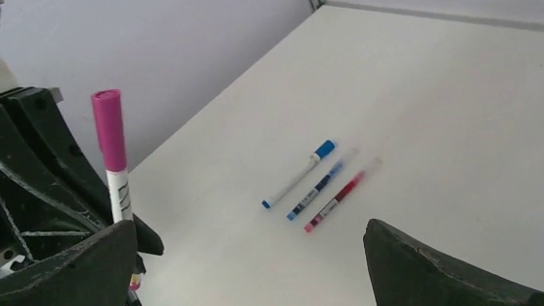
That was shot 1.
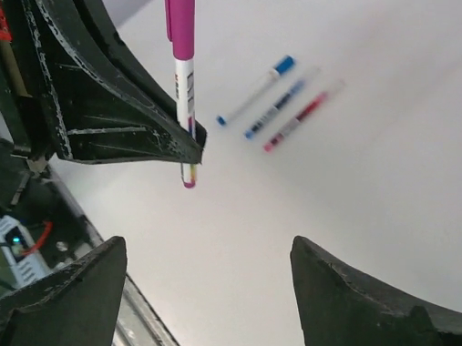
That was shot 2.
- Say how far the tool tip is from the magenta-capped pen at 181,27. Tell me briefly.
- Something like 10.0 centimeters.
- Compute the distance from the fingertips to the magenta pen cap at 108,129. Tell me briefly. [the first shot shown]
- Approximately 7.9 centimeters.
